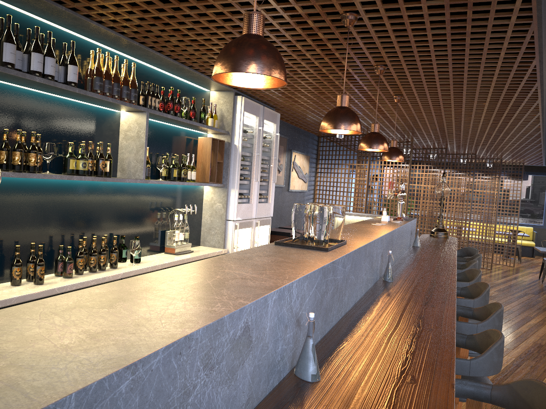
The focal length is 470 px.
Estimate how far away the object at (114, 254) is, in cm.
373.7
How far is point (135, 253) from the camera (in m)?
3.85
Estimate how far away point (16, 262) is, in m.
2.95
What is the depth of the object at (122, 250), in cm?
402.8
